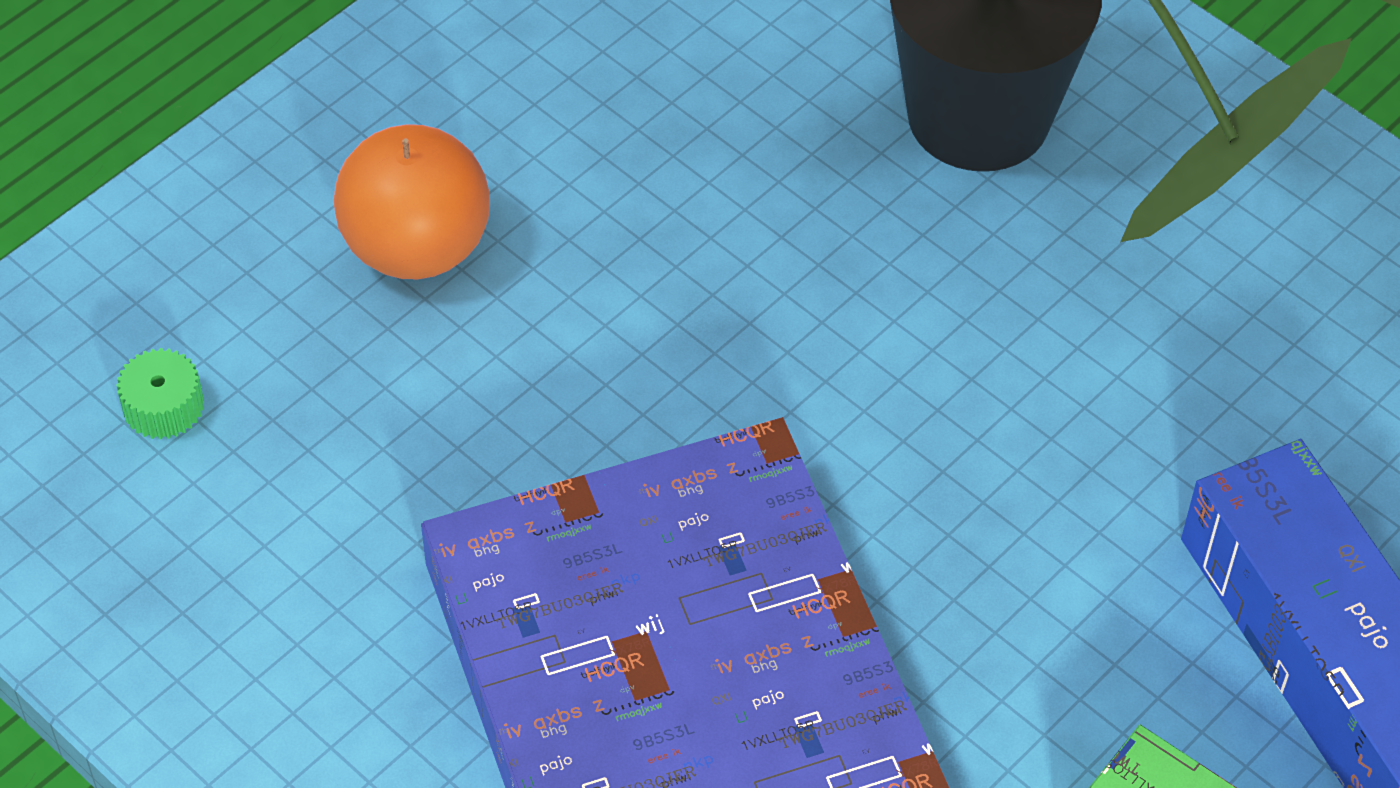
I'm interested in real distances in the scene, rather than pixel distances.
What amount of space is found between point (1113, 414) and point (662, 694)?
0.24 m

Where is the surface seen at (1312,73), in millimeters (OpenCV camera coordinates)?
(210, -110, 1040)

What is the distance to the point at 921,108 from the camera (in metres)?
1.31

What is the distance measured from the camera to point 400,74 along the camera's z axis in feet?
4.46

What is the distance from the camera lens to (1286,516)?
46.37 inches

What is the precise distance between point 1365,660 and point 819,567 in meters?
0.21

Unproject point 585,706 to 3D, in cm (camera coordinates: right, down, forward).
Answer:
(-4.3, 11.7, 114.2)

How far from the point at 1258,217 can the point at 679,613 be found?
0.34 m

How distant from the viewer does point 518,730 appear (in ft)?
3.73

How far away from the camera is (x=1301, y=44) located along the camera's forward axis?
237.9 cm

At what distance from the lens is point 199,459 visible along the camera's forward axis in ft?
4.07

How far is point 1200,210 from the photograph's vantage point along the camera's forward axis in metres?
1.32

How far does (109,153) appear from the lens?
2.30 m

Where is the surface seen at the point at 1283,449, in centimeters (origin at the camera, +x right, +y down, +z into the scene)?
(23.0, 2.2, 119.6)

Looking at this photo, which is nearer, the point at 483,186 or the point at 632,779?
the point at 632,779

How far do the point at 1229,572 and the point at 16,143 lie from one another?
4.461ft

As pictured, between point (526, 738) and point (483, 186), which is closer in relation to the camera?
point (526, 738)

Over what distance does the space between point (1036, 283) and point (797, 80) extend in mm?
151

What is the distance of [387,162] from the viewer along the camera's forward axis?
1.25m

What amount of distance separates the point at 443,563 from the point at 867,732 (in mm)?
178
